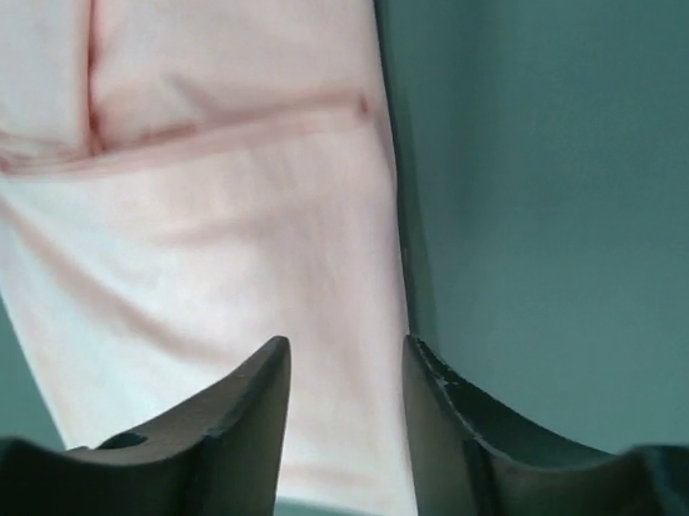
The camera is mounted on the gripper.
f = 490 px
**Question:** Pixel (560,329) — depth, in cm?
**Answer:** Somewhere near 19.2 centimetres.

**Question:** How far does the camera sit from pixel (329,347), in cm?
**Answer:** It's 21.8 centimetres away.

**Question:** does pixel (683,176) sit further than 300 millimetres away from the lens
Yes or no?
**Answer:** No

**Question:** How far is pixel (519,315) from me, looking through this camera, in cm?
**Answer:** Close to 19.6 centimetres.

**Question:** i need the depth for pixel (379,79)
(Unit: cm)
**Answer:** Roughly 17.5 centimetres from the viewpoint.

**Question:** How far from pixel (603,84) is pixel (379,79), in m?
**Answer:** Just about 0.074 metres.

